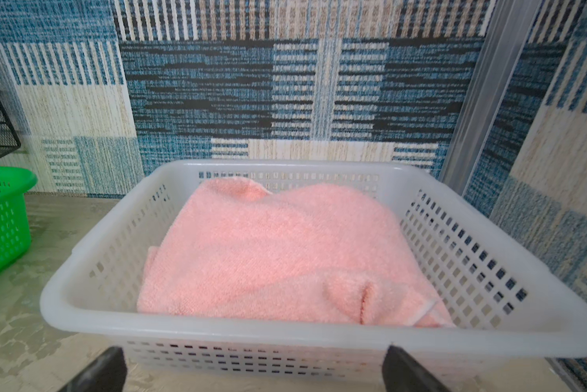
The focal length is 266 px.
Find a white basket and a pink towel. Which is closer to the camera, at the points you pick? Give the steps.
White basket: pixel (290, 333), depth ≈ 14.8 cm
Pink towel: pixel (273, 256), depth ≈ 20.6 cm
Compare the depths: 14.8 < 20.6
Closer: white basket
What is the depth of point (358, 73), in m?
0.42
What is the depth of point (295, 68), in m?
0.42
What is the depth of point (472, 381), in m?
0.23
